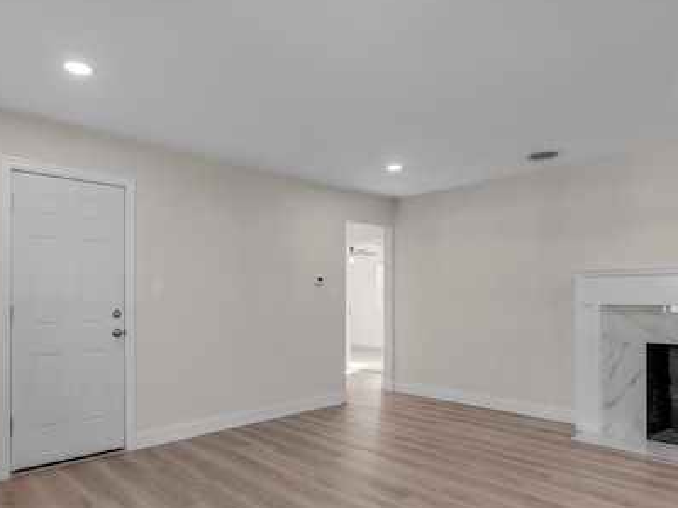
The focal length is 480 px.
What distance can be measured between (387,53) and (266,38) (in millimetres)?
624

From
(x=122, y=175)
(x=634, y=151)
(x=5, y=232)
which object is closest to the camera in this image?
(x=5, y=232)

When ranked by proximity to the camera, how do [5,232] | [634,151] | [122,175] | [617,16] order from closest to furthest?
[617,16] → [5,232] → [122,175] → [634,151]

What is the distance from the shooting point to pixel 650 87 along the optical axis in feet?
10.0

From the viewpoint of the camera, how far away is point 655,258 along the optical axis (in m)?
4.27

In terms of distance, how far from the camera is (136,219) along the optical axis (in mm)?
3711

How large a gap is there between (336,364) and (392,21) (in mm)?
3861

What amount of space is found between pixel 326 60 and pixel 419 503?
2.55 metres

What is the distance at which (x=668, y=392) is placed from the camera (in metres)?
4.28

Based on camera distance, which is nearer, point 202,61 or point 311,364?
point 202,61

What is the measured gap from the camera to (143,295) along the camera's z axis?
3.72m

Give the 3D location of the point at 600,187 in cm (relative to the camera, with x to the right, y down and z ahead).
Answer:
(236, -60, 461)

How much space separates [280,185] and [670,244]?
137 inches

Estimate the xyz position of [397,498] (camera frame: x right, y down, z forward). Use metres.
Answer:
(0.34, 1.47, 2.80)

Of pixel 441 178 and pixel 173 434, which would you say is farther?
pixel 441 178

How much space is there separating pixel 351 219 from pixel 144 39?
11.6 feet

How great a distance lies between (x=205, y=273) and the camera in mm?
4175

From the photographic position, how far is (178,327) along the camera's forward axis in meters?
3.94

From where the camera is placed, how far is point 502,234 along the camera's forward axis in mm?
5215

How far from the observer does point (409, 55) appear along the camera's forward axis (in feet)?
8.43

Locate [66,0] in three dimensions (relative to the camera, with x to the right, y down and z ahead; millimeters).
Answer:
(-1164, -1074, 2002)

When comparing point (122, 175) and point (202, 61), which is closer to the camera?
point (202, 61)

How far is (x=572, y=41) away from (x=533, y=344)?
10.5 ft
